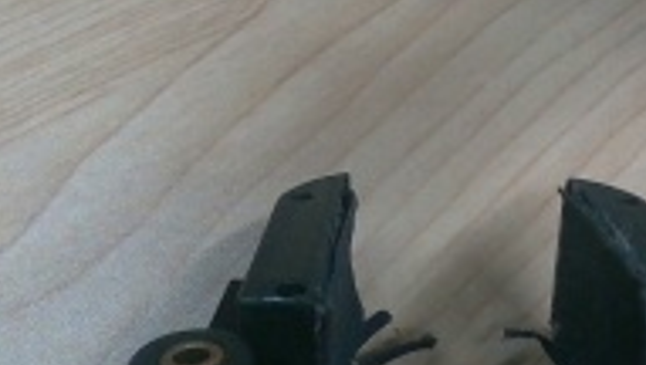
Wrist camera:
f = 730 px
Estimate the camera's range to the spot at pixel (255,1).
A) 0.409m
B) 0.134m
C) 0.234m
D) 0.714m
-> B) 0.134m
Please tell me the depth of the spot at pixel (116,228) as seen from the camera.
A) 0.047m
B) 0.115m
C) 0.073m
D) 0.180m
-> B) 0.115m
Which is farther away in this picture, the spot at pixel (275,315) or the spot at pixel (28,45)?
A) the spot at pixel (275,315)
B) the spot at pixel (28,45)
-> B) the spot at pixel (28,45)
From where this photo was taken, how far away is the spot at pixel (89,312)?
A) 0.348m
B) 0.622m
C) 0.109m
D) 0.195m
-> C) 0.109m
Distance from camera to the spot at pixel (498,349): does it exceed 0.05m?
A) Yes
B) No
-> A) Yes
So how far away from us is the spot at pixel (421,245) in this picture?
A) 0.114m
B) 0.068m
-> A) 0.114m
